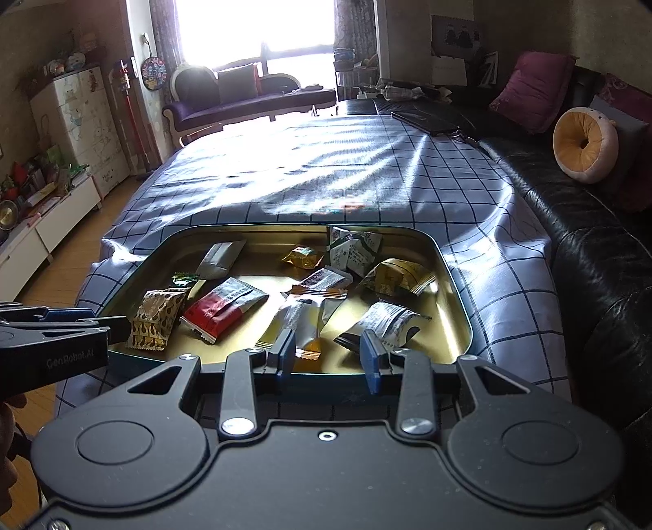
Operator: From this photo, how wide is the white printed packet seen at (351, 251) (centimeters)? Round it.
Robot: 5
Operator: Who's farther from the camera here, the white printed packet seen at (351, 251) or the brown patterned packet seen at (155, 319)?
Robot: white printed packet
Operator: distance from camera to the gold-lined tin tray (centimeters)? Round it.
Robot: 22
